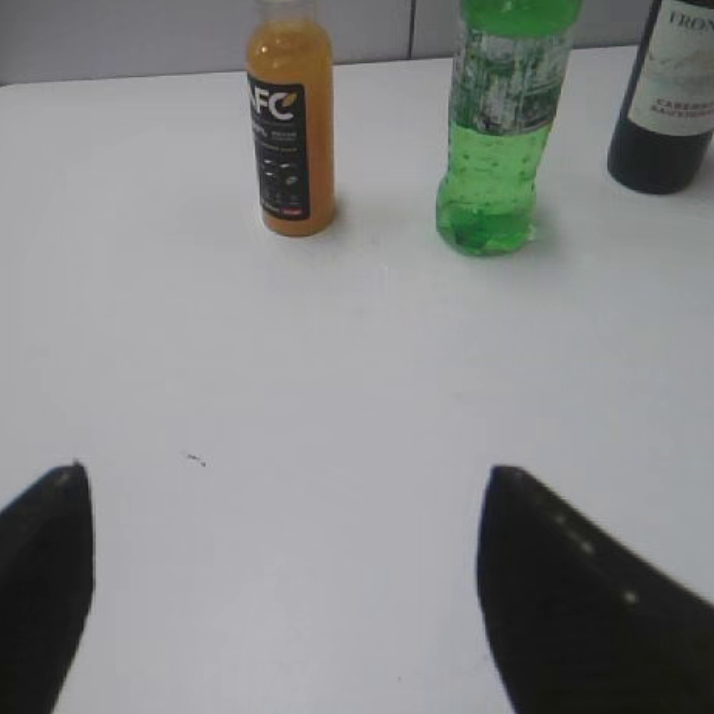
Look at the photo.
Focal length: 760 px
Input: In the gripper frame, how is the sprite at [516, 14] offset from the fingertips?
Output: Right by 117 mm, up by 82 mm and forward by 302 mm.
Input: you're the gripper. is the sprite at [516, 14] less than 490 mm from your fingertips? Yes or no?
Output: Yes.
